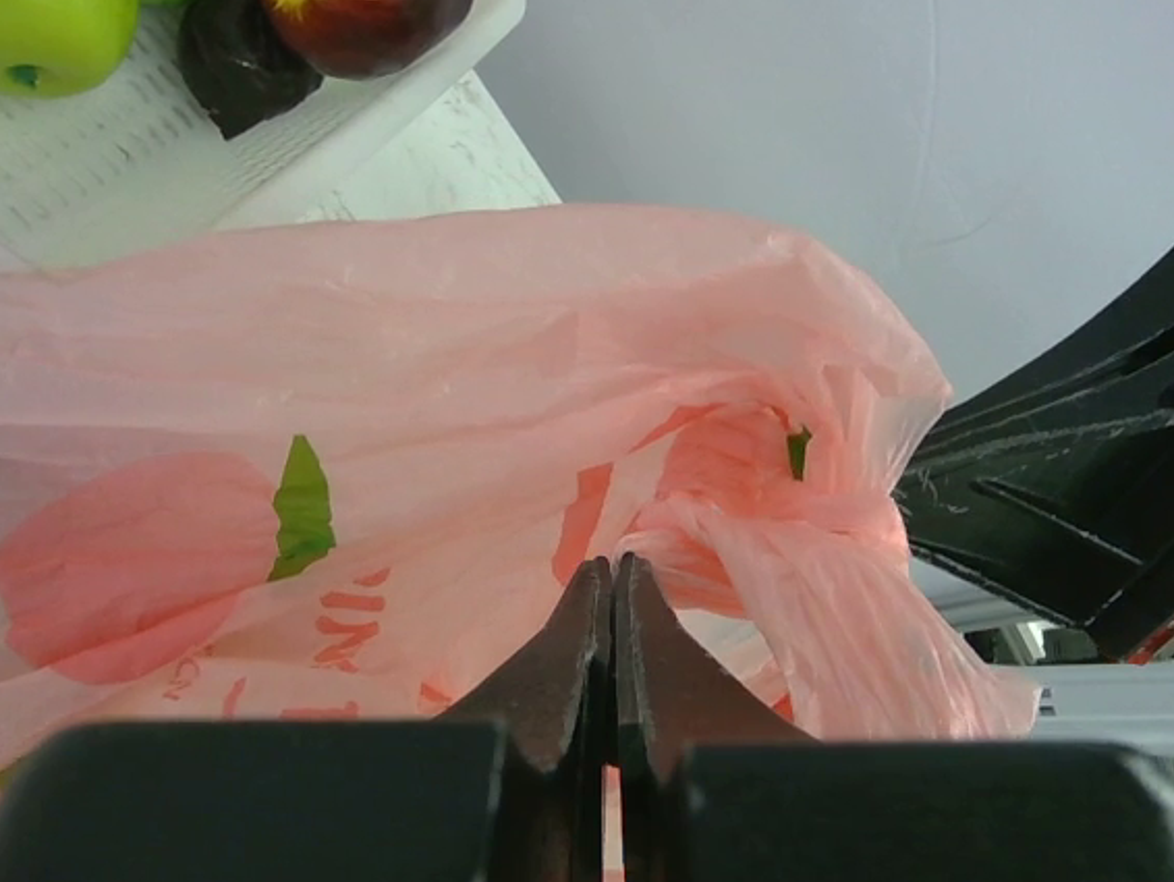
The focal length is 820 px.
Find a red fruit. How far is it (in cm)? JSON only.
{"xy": [357, 19], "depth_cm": 30.5}
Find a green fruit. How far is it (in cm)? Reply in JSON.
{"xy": [32, 30], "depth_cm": 24.9}
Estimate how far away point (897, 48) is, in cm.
54.3
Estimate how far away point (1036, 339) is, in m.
0.65
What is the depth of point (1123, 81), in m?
0.51
